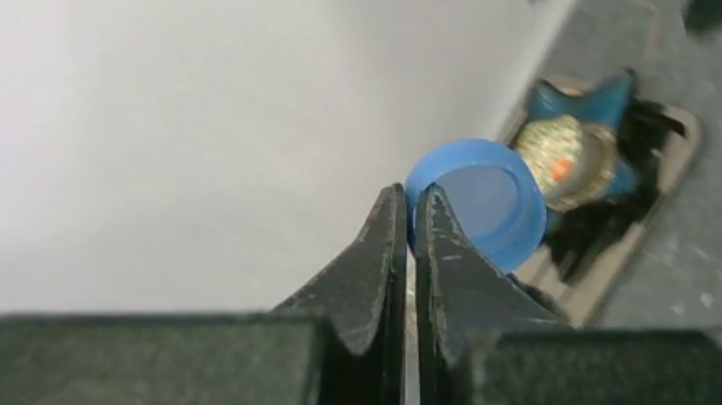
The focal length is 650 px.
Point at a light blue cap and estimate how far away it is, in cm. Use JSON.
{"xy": [478, 202], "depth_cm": 15.2}
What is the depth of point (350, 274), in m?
0.094
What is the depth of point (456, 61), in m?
0.816
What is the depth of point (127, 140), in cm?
64.2
